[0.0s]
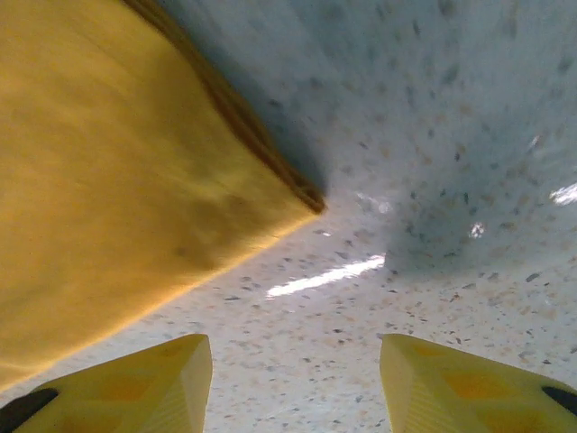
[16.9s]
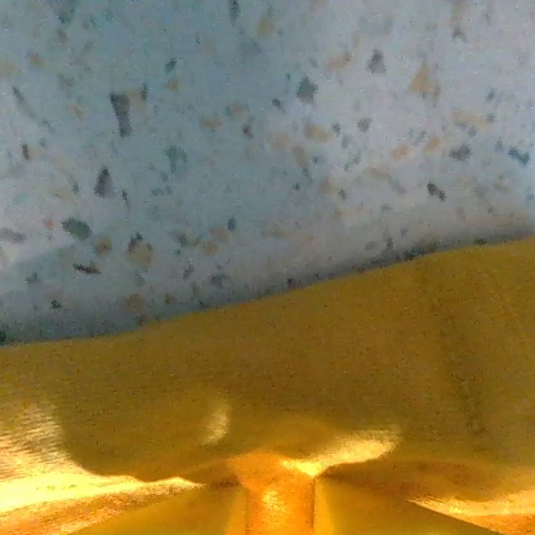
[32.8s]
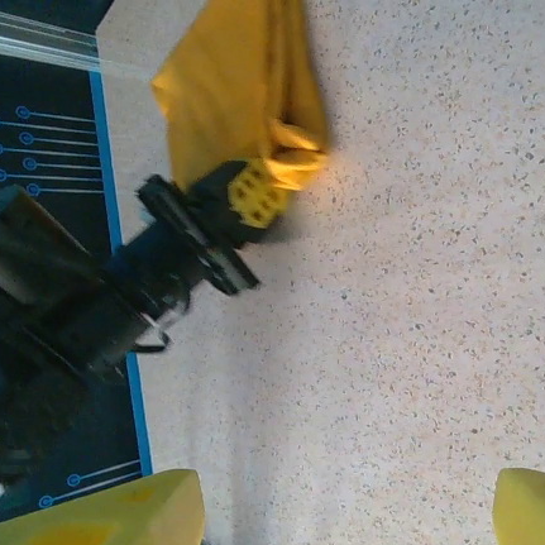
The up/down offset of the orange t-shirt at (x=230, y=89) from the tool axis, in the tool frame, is 5.5 centimetres up.
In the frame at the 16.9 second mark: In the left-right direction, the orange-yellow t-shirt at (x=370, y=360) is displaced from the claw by 1.3 centimetres to the right.
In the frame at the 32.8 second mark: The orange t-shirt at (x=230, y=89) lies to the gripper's left.
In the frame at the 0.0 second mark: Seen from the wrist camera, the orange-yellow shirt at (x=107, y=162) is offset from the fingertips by 5.5 centimetres to the left.
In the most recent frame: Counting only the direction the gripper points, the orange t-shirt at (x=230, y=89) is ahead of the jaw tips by 38.4 centimetres.
